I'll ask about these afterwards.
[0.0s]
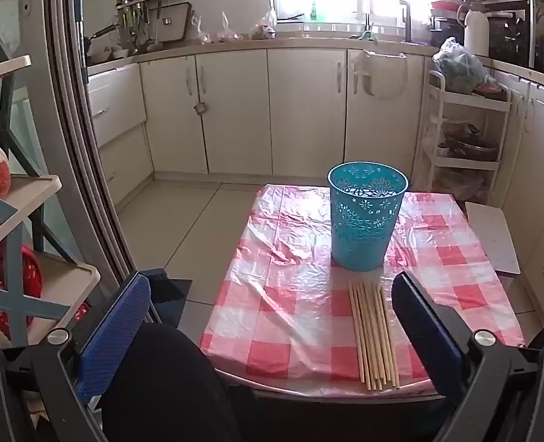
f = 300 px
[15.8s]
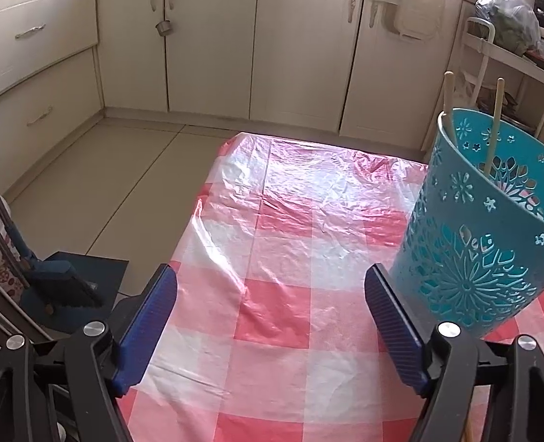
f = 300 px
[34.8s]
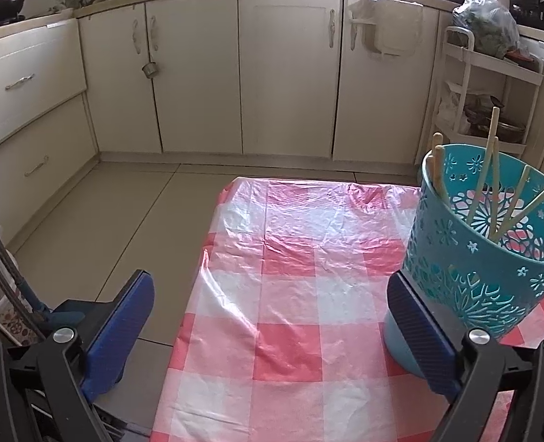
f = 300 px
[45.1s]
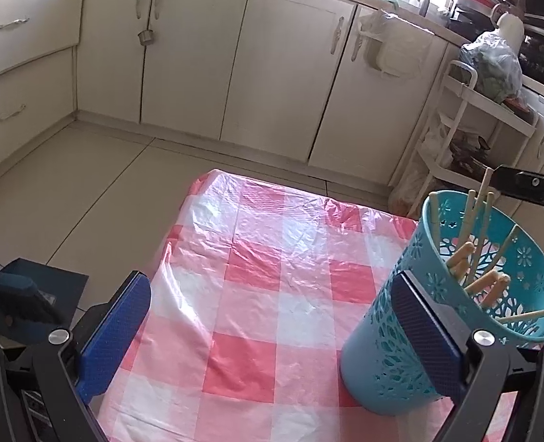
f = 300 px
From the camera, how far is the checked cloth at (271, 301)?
roughly 27.5 cm
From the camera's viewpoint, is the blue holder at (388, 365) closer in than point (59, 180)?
yes
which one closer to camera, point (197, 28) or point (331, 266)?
point (331, 266)
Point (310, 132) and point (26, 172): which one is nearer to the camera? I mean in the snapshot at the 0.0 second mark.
point (26, 172)
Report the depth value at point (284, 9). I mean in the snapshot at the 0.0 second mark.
roughly 155.8 cm
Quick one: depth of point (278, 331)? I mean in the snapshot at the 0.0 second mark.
roughly 41.1 cm
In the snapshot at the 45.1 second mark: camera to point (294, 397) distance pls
roughly 20.9 cm
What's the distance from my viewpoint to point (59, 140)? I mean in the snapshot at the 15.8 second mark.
roughly 98.7 cm
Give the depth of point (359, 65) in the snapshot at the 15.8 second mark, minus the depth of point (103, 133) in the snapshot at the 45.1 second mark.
-21.1 cm
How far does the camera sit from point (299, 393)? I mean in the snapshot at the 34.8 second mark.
roughly 20.4 cm
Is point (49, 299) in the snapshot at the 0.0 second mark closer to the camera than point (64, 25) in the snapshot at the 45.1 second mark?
yes
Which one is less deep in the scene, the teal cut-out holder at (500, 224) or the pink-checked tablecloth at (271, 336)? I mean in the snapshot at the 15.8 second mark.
the teal cut-out holder
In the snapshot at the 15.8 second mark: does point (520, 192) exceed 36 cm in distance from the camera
no
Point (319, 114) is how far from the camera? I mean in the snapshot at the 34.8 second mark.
roughly 108.3 cm
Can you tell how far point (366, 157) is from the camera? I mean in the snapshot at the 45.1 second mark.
roughly 114.9 cm
